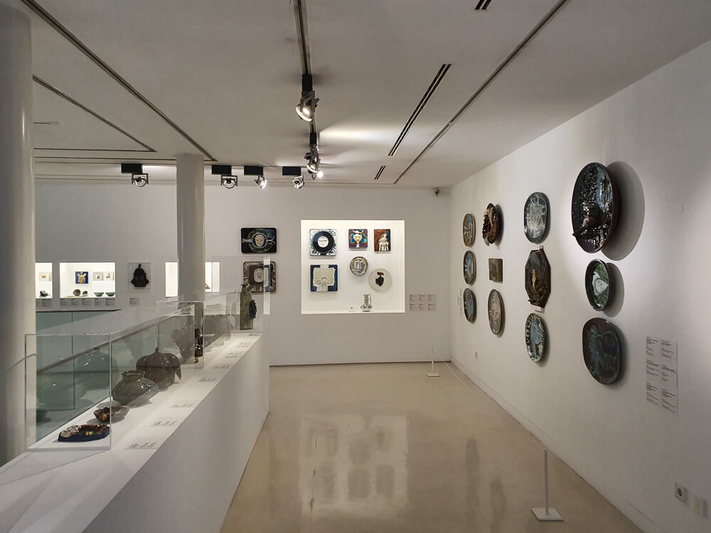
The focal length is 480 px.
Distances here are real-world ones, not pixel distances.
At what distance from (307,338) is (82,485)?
6.11 meters

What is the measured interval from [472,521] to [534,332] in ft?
6.62

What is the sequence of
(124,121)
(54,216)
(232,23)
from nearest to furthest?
(232,23) < (124,121) < (54,216)

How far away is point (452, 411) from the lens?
5.48 meters

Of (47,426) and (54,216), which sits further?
(54,216)

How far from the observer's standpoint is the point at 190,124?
4059 millimetres

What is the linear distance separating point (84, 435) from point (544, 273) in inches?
150

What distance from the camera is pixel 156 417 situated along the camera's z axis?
2459mm

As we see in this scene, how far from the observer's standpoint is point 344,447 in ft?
14.6

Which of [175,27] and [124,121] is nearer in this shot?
[175,27]

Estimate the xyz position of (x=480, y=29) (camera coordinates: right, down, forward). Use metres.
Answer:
(0.61, -1.15, 2.34)

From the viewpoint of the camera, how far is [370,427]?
4.97 m

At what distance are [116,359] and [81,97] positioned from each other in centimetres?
215

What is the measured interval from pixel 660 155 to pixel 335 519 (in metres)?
3.13

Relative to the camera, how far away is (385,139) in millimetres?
4590

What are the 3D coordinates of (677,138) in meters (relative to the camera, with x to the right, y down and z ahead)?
(1.87, -0.74, 2.78)

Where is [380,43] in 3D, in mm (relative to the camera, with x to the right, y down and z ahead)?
(131, -1157, 2494)

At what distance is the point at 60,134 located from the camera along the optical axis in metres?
4.39

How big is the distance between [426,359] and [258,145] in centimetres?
473

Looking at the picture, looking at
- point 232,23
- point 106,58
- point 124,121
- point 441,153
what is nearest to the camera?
point 232,23

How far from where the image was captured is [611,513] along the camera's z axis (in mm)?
3285

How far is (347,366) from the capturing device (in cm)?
771

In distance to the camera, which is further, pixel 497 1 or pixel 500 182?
pixel 500 182
